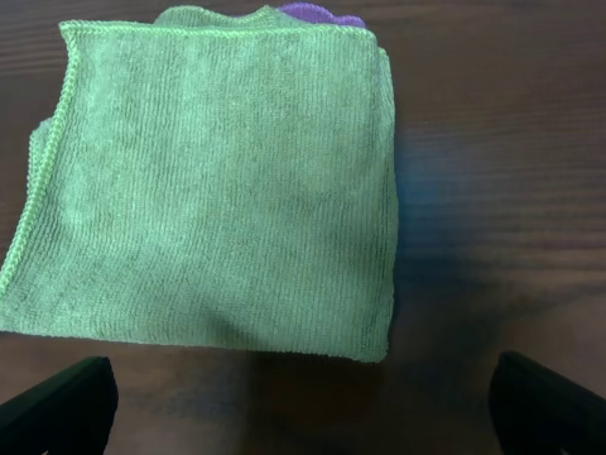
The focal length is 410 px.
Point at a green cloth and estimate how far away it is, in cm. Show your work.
Pixel: (208, 226)
Edges: (30, 161), (394, 190)
Apparent size = √((394 - 30)² + (190 - 161)²) = 365 px
Real size ≈ 15.1 cm
Depth = focal length · real size / apparent size = 410 · 15.1 / 365 = 17.0 cm
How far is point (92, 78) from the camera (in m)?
0.171
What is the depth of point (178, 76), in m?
0.167
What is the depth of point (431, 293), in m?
0.179
